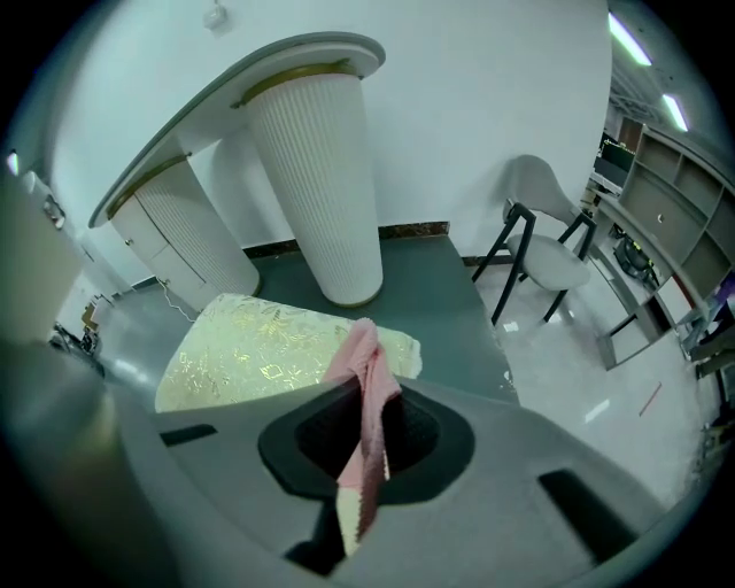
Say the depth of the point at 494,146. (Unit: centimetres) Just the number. 57.2
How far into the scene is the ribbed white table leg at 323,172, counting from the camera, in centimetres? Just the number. 33.6
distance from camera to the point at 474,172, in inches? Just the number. 27.1
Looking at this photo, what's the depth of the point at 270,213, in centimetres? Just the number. 85.0
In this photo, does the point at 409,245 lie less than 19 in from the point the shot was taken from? No
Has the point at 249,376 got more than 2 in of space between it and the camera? Yes
